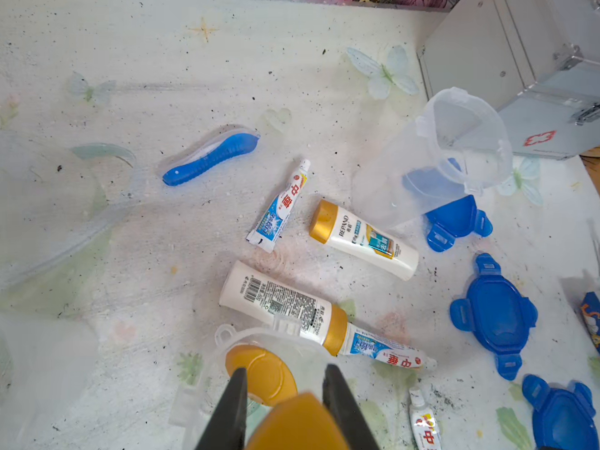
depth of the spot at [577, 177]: 50 cm
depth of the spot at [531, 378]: 36 cm
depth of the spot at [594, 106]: 35 cm
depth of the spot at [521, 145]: 43 cm
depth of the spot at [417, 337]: 33 cm
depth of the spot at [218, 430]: 7 cm
